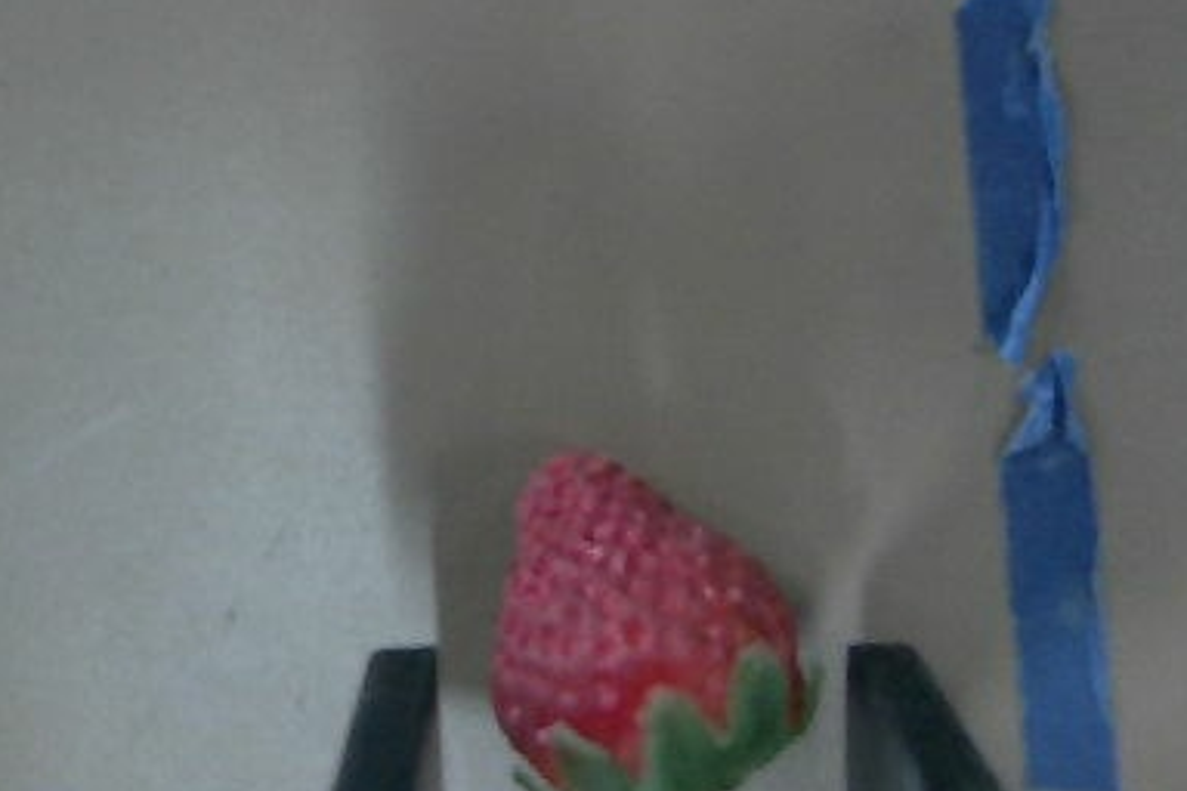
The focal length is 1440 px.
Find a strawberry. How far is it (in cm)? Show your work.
Location: (647, 675)
Edge pixels: (493, 697), (758, 564)
Size in pixels = sqrt((758 - 493)^2 + (697 - 564)^2) = 297 px
True size: about 3.0 cm
Distance = focal length * true size / size in pixels = 1440 * 3.0 / 297 = 14.5 cm
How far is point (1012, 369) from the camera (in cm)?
14.9
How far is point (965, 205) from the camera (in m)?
0.147
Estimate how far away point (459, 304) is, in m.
0.154
